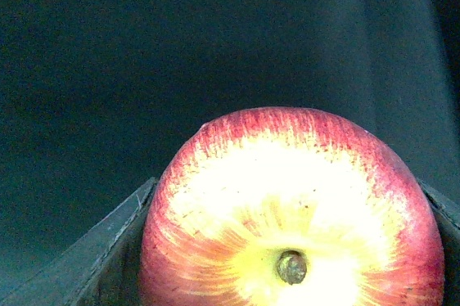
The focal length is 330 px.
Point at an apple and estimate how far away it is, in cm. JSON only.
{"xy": [291, 238], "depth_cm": 6.8}
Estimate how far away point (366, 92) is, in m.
0.441
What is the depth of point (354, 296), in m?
0.069
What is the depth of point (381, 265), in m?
0.067
